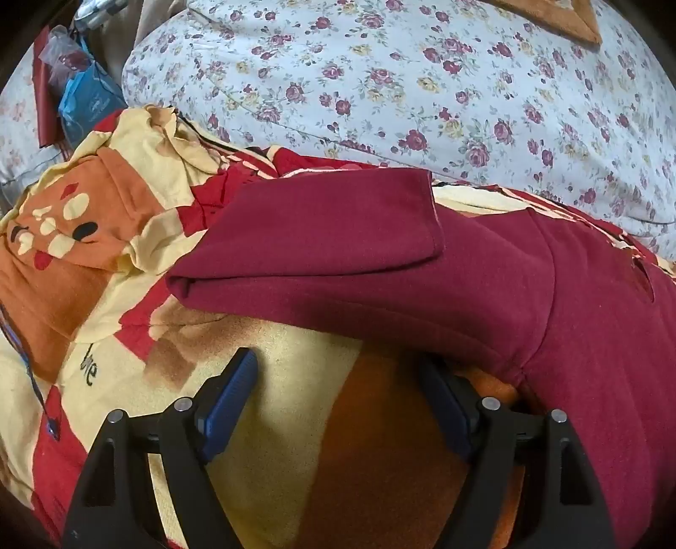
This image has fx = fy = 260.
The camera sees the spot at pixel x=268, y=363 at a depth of 4.4 inches.
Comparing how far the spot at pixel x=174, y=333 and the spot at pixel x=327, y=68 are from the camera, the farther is the spot at pixel x=327, y=68.
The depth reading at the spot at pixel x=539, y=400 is 3.1 inches.
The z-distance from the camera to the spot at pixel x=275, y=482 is 3.0 inches.
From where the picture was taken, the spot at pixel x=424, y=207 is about 5.6 inches away.
